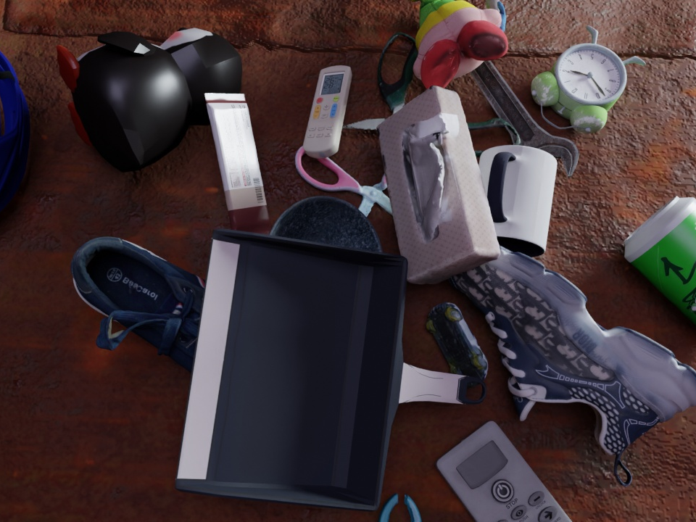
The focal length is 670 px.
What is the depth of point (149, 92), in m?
0.646
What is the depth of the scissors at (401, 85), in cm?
75.7
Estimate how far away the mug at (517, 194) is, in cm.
68.0
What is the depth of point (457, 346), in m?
0.666
